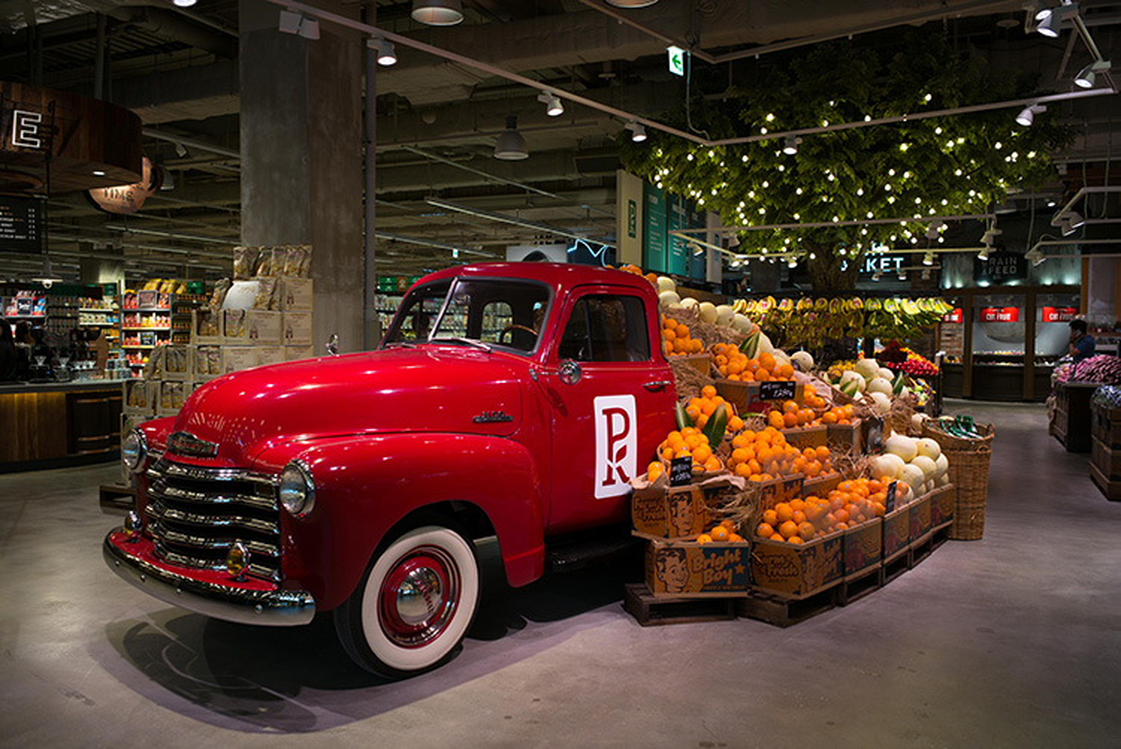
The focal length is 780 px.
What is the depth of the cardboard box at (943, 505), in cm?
600.0
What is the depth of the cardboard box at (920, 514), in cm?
549.2
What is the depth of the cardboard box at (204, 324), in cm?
685.5
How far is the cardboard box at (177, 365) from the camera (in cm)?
694.9
